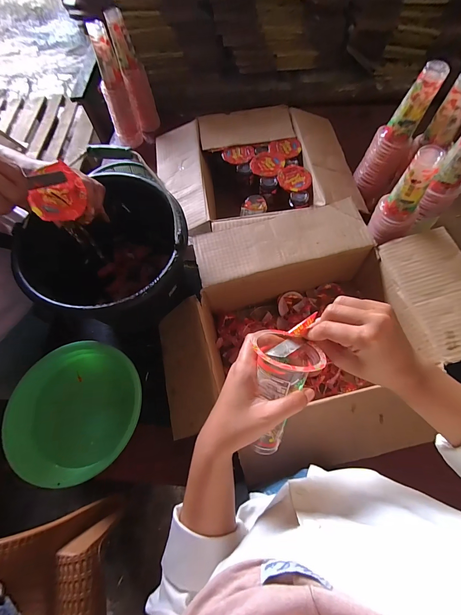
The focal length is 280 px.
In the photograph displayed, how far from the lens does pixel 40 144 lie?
185.4 centimetres

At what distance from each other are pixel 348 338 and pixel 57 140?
7.684ft

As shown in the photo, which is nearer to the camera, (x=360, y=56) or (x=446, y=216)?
(x=446, y=216)

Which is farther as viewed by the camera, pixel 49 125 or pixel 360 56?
pixel 49 125

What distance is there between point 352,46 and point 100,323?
1.028 metres

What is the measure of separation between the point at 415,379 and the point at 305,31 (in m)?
1.002

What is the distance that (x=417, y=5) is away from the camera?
0.765m

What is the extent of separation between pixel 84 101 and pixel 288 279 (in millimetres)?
911

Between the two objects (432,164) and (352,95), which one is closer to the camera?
(432,164)

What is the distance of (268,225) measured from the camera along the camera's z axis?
55.8cm

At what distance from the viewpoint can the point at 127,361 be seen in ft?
1.663

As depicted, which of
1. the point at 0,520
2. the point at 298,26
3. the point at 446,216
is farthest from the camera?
the point at 0,520

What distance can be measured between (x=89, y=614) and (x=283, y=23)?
164.1 cm

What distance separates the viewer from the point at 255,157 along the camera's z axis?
25.71 inches

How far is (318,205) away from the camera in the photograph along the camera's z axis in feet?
1.882

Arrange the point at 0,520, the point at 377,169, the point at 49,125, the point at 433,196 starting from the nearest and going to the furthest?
the point at 433,196 < the point at 377,169 < the point at 0,520 < the point at 49,125

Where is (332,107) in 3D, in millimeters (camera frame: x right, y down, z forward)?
(310, -610, 860)

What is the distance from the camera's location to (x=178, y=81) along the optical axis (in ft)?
2.914

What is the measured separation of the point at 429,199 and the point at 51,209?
0.642 metres

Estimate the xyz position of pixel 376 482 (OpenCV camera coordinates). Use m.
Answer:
(0.157, 0.187, 0.302)

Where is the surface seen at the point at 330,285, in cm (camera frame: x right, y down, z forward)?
(21.6, -4.9, 61.1)

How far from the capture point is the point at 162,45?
825 mm

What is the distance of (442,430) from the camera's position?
0.266 meters
